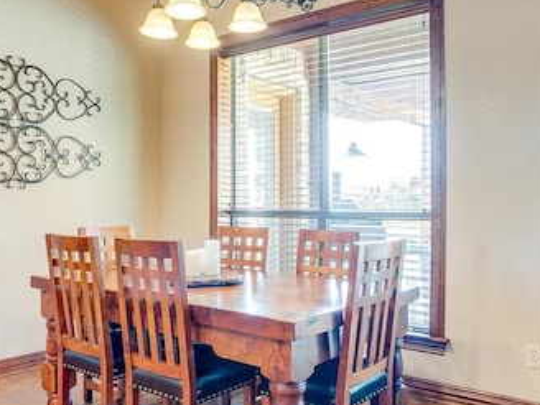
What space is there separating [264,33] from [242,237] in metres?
1.54

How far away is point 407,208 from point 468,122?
2.04 ft

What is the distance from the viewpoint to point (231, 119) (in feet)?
13.6

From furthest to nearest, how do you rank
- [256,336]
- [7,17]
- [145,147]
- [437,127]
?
[145,147], [7,17], [437,127], [256,336]

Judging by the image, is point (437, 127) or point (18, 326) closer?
point (437, 127)

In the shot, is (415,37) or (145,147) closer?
(415,37)

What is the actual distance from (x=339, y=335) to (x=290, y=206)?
190 cm

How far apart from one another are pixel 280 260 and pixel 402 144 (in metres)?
1.23

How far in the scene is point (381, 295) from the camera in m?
1.99

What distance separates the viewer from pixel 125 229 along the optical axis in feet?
10.8

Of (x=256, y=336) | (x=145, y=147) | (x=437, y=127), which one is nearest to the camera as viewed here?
(x=256, y=336)

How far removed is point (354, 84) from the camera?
3.43 m

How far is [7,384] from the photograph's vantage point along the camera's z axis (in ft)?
10.7

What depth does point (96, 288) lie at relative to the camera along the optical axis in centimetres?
215

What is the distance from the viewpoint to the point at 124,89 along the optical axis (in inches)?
168

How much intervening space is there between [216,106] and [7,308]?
203cm

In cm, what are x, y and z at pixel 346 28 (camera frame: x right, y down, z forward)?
(50, -111, 344)

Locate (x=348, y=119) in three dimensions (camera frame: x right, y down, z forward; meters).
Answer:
(0.51, -0.54, 3.47)

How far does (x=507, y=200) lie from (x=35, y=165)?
2.97 meters

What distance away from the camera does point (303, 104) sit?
368 centimetres

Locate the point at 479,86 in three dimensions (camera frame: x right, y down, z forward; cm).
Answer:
(113, -62, 284)

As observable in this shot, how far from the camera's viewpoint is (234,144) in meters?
4.13

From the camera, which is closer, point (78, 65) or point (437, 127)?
point (437, 127)
